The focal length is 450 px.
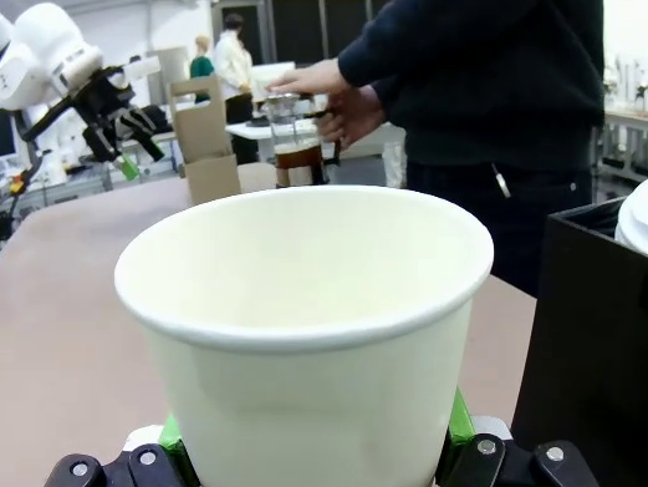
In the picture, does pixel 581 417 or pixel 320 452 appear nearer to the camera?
pixel 320 452

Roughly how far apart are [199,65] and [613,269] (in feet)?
16.471

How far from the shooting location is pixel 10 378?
1.052ft

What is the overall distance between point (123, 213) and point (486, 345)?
70.7cm

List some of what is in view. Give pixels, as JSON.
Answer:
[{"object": "dark brown drink", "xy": [299, 161]}, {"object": "tall white paper cup", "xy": [305, 335]}, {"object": "clear cylindrical jar", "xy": [295, 128]}]

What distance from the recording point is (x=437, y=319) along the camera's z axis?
0.232ft

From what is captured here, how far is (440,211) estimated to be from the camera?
0.364 ft

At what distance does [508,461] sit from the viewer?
0.091 m

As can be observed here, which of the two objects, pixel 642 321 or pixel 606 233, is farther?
pixel 606 233

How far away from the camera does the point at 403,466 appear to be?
8.5cm

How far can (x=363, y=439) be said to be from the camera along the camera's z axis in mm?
75

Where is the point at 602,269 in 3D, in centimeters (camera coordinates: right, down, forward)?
(10.7, 0.9, 15.1)

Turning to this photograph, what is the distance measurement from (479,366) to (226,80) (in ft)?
14.340

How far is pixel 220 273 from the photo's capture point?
125mm

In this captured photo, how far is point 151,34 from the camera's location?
18.520ft

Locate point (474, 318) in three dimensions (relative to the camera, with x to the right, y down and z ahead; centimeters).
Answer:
(12.7, 6.2, 36.5)

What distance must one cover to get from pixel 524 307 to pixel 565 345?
0.214 metres

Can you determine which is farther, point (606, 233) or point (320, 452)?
point (606, 233)
